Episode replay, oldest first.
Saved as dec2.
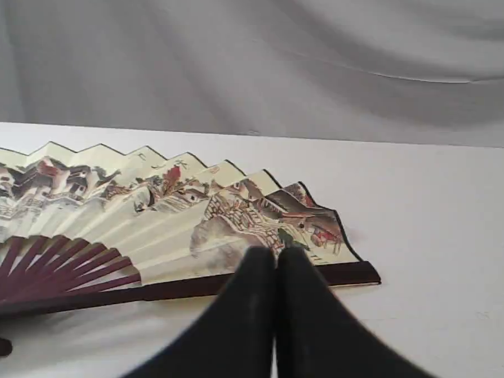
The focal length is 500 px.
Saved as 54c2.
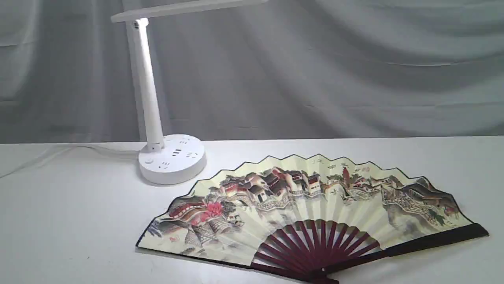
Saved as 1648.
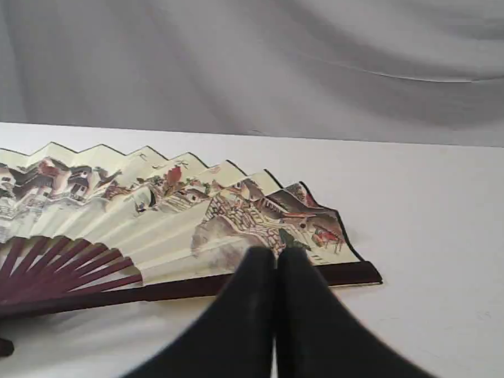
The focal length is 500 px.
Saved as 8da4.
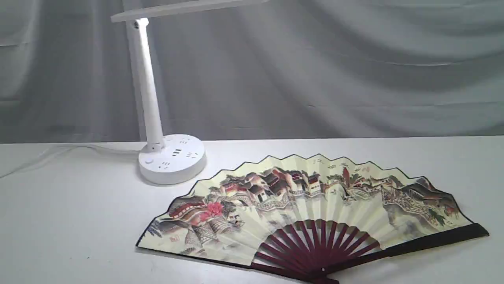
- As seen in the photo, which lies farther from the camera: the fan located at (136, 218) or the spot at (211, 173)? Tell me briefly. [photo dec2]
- The spot at (211, 173) is deeper.
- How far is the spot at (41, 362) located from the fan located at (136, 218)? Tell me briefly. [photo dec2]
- That's roughly 18 centimetres.
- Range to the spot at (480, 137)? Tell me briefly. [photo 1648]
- It's about 103 centimetres away.
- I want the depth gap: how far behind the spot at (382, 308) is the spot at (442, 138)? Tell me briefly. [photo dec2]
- Approximately 63 centimetres.
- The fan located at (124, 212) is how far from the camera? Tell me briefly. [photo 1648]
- I'd estimate 51 centimetres.
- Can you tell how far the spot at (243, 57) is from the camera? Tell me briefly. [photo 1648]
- Approximately 96 centimetres.
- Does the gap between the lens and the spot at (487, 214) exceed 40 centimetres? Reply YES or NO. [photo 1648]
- YES
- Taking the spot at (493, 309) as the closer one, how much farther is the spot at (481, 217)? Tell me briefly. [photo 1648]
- Depth difference is 13 centimetres.
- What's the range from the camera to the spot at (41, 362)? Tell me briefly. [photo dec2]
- About 34 centimetres from the camera.
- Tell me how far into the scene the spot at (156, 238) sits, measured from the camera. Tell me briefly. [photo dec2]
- Its depth is about 47 centimetres.
